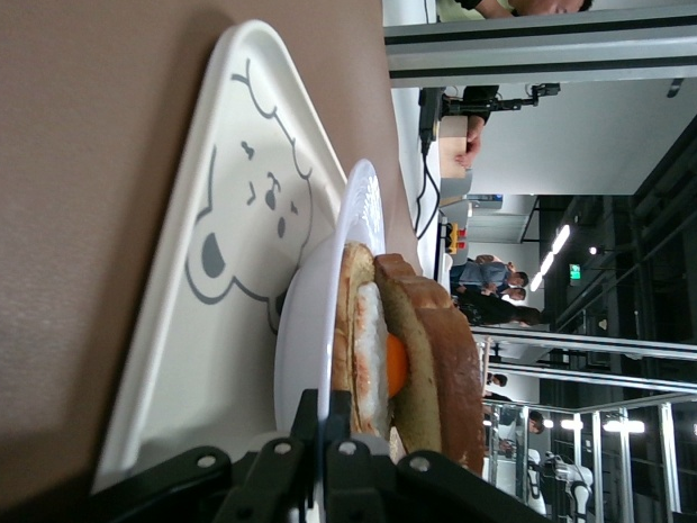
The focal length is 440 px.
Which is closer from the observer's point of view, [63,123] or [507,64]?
[63,123]

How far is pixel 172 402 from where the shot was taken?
0.470ft

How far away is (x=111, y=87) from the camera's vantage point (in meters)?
0.12

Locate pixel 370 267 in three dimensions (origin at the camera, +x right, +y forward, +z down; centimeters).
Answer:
(1.2, 24.3, 0.3)

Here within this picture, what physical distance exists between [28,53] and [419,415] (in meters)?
0.17

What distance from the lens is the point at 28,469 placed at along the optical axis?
99 millimetres

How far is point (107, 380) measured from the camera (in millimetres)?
120

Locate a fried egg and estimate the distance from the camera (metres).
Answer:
(381, 362), 0.197 metres

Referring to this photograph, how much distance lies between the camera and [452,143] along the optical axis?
1.50m

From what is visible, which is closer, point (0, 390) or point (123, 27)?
point (0, 390)

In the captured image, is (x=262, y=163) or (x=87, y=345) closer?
(x=87, y=345)

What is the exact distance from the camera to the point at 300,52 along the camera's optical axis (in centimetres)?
24.2

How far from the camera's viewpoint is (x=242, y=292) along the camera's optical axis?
186mm

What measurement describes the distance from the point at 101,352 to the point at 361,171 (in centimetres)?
13.8

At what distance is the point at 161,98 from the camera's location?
136 millimetres

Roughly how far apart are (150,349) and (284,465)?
0.05m

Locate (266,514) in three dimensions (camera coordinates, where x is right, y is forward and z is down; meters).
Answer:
(-0.017, 0.088, 0.051)

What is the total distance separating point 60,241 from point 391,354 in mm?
140
